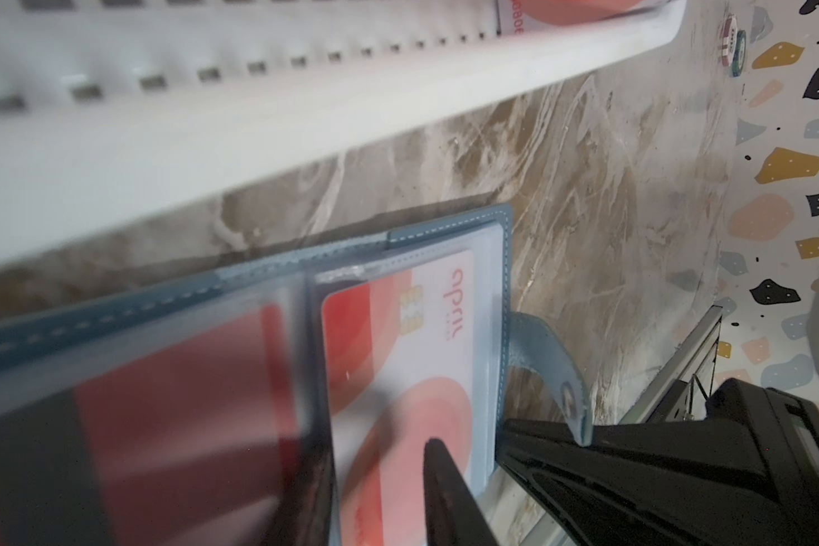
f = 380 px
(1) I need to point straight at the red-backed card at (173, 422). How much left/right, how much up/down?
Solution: 3.9 centimetres left, then 2.8 centimetres up
